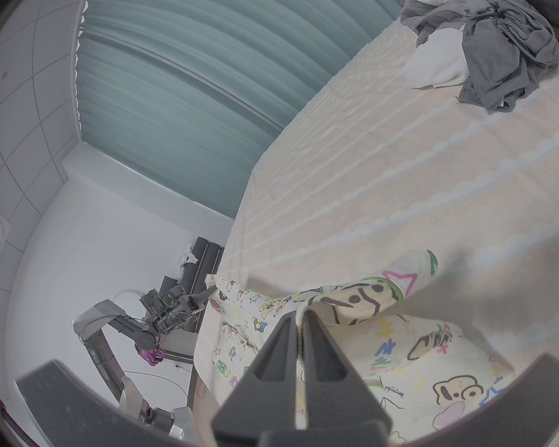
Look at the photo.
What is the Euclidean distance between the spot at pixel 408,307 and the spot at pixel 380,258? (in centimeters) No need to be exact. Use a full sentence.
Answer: The straight-line distance between the spot at pixel 408,307 and the spot at pixel 380,258 is 7 cm.
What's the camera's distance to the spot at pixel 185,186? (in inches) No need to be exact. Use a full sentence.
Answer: Seen from the camera, the spot at pixel 185,186 lies at a depth of 88 in.
